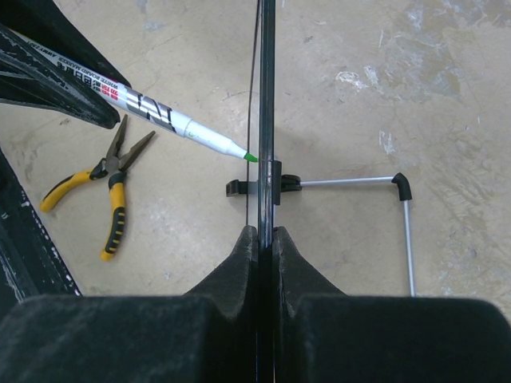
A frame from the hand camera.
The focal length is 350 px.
How far ahead, along the approach direction, is the marker from the gripper fingers in cm? A rough figure will do. 6
Is the marker left or right of the robot hand? left
